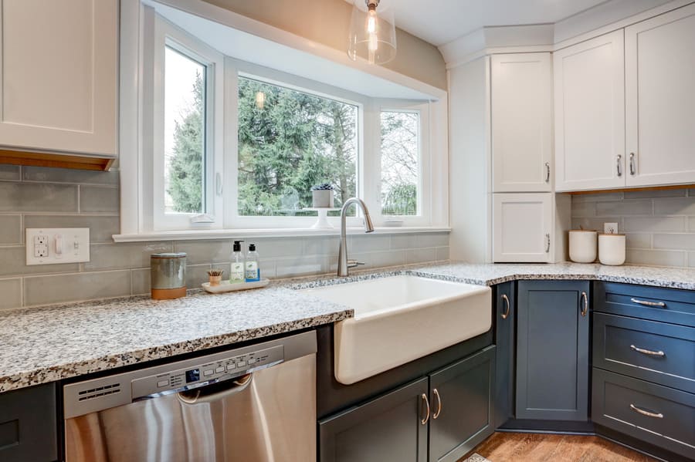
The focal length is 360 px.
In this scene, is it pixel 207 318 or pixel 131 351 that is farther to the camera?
pixel 207 318

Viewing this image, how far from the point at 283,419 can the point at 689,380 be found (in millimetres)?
1815

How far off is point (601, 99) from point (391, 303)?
1.73 meters

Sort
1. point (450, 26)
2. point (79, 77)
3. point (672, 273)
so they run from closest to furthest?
point (79, 77), point (672, 273), point (450, 26)

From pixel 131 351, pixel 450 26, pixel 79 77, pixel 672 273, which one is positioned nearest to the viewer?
pixel 131 351

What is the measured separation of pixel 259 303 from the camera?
129 cm

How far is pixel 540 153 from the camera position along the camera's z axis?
92.2 inches

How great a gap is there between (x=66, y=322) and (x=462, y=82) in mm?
2533

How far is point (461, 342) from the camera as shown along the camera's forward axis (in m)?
1.62

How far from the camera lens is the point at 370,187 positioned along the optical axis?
2371 millimetres

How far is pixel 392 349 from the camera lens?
1260 mm

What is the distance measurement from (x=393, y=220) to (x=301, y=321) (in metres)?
1.46

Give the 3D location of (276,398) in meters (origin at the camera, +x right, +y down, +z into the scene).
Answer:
(-0.20, 0.47, 1.02)

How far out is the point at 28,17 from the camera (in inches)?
36.7

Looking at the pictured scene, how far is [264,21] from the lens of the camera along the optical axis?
5.44 feet

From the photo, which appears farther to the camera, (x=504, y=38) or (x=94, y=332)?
(x=504, y=38)

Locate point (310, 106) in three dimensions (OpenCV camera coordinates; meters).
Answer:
(-0.22, -0.73, 2.13)

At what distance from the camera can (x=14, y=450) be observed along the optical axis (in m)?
0.70

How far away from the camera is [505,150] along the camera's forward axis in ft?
7.73

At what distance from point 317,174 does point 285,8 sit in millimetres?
851

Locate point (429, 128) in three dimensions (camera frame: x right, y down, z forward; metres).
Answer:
(0.59, -0.74, 2.61)

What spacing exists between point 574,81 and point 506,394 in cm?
191
